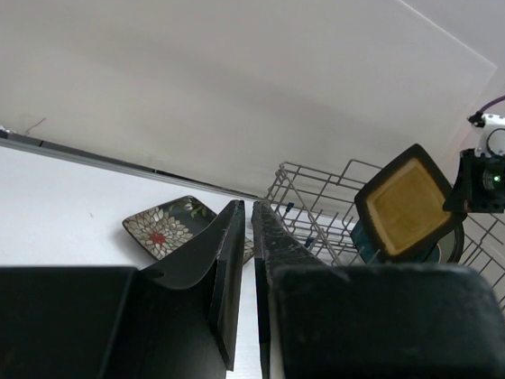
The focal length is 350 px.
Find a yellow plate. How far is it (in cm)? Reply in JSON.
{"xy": [409, 203], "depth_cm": 65.2}
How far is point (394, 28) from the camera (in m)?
0.790
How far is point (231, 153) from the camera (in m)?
0.844
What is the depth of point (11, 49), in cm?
61.3
